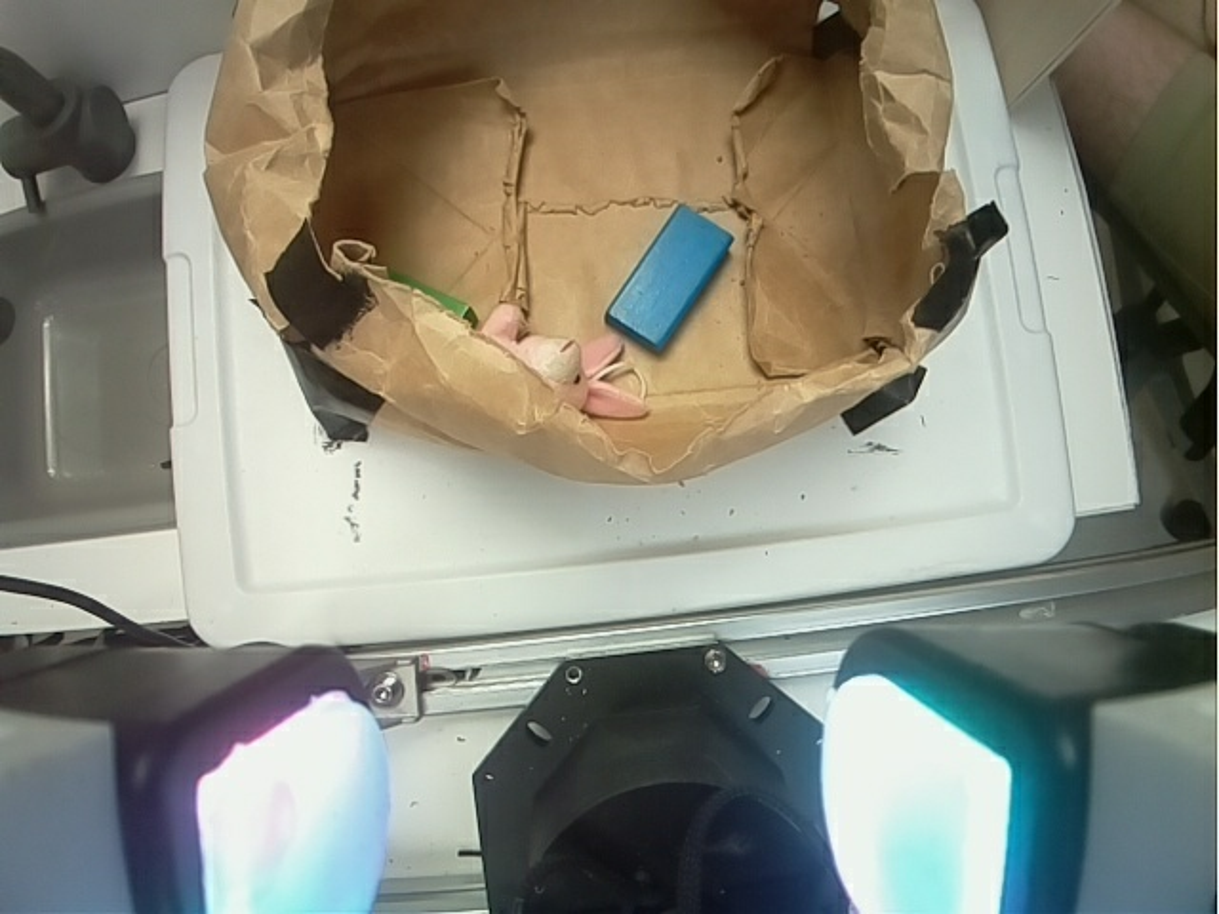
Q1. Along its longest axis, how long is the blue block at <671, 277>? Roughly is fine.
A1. roughly 6 centimeters

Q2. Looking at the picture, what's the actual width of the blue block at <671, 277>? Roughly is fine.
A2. roughly 3 centimeters

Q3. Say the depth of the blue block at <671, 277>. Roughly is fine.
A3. roughly 27 centimeters

